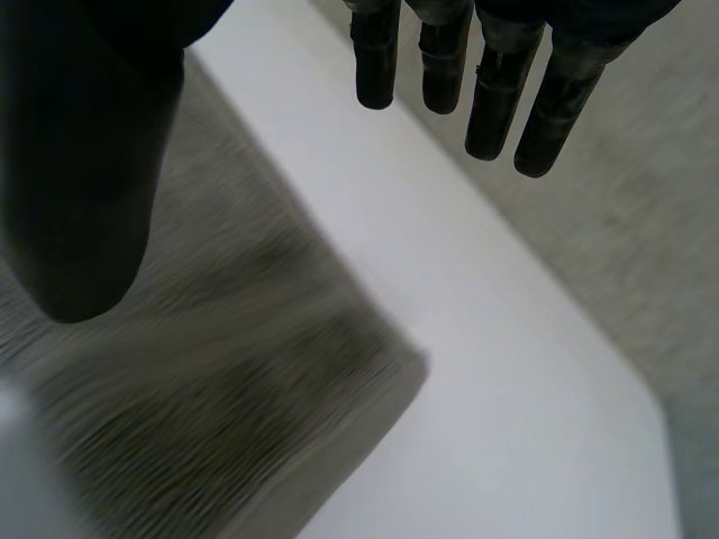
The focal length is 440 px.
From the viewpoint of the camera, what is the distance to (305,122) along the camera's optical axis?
1.507ft

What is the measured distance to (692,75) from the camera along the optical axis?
50.1 cm

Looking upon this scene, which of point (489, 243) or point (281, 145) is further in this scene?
point (489, 243)

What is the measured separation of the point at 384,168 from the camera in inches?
20.02

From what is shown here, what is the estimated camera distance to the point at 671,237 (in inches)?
21.71

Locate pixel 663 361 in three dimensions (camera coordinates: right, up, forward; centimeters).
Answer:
(41.6, -12.9, 59.2)

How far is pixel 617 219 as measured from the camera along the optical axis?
0.576 metres

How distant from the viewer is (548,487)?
1.067 feet

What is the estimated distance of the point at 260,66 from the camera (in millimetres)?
473

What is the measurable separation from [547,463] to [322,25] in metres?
0.658

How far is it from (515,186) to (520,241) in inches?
3.12

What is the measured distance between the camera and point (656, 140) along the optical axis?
0.533 m

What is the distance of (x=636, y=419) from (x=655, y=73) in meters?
0.408

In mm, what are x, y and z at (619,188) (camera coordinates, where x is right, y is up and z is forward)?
(340, 100, 566)

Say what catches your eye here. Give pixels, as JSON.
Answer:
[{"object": "towel", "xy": [202, 370]}]

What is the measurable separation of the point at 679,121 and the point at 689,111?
1.3 cm
